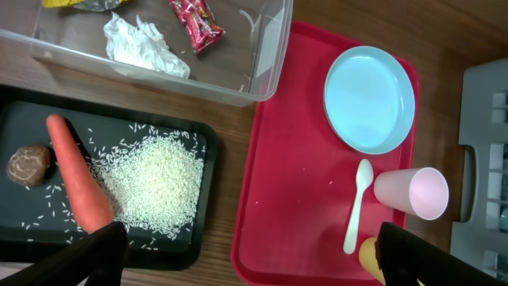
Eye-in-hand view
Q1. To start with the leftmost of the two items in the image, which should the arm pick up, the carrot or the red wrapper?
Options: the red wrapper | the carrot
A1. the carrot

Q2. To carry something from the red wrapper over to the carrot, which direction in the camera image does the arm travel, left or right?
Options: right | left
A2. left

